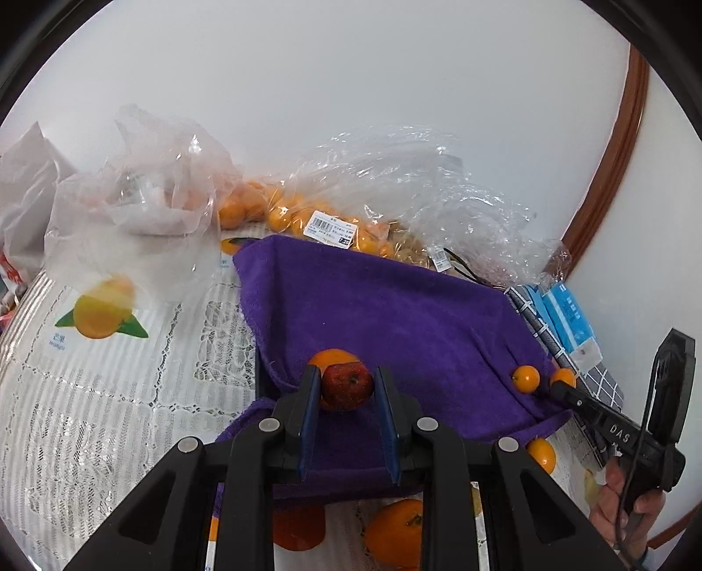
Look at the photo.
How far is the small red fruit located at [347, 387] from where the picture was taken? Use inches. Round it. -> 4 inches
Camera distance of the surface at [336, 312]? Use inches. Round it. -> 10 inches
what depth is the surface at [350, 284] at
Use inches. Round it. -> 11 inches
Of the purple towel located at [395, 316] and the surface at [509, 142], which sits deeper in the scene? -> the surface at [509, 142]
